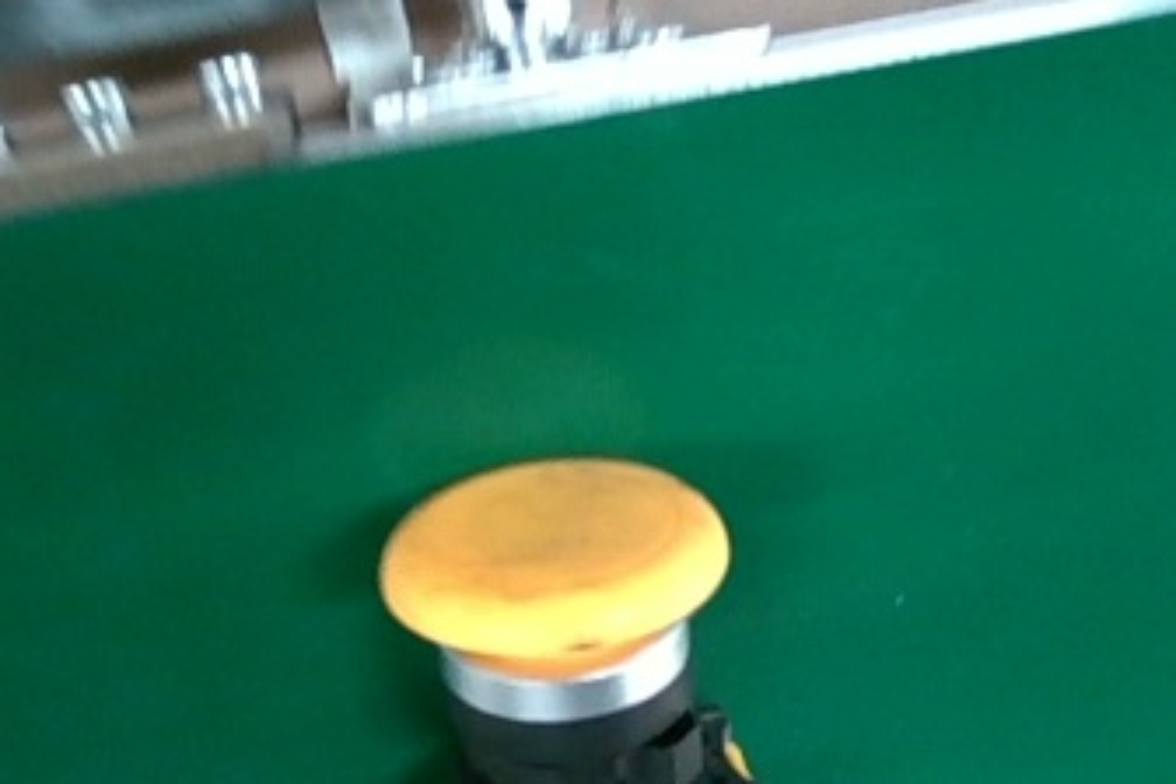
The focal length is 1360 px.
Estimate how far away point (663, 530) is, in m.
0.158
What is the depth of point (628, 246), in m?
0.159
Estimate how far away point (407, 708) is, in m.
0.175
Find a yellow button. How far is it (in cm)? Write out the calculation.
Location: (551, 565)
Endpoints: (383, 567), (726, 567)
Size in the image = 726 - 383 = 343 px
Actual size ≈ 4.0 cm
Depth = focal length × actual size / size in the image = 1360 × 4.0 / 343 = 15.9 cm
